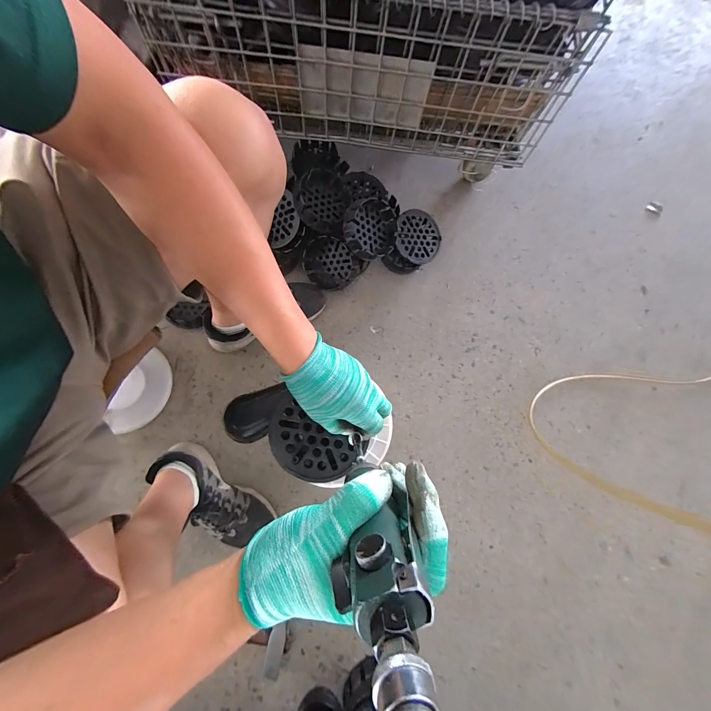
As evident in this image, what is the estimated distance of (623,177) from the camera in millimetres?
873

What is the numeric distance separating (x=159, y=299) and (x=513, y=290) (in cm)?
79.5

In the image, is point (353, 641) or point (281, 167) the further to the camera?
point (353, 641)

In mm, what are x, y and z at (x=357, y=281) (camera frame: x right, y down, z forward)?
(5, -195, 787)

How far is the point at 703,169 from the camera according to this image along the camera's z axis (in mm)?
888

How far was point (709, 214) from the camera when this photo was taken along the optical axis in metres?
0.863

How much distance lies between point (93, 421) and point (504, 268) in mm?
919

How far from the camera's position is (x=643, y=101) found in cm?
91.0

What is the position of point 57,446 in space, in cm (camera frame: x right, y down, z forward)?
(-34.3, 10.4, 34.4)

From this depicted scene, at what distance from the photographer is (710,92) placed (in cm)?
94.5

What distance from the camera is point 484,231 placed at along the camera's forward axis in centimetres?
83.5

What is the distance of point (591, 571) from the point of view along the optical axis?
0.651m

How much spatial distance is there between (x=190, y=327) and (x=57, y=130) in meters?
0.560

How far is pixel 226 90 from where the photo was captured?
11.16 inches

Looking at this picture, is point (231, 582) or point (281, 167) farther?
point (281, 167)

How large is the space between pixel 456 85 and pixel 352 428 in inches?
25.50

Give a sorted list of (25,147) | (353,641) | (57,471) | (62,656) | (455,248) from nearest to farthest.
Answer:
(62,656), (25,147), (57,471), (353,641), (455,248)

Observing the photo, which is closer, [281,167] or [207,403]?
[281,167]

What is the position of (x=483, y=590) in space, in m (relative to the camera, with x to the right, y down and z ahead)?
(0.279, 0.514, 0.653)

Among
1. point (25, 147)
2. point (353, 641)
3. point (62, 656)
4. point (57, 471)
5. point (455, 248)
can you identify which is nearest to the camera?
point (62, 656)

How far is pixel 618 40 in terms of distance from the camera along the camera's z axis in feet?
3.144

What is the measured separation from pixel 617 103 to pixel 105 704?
5.114 ft

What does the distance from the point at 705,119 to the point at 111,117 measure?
5.073 feet
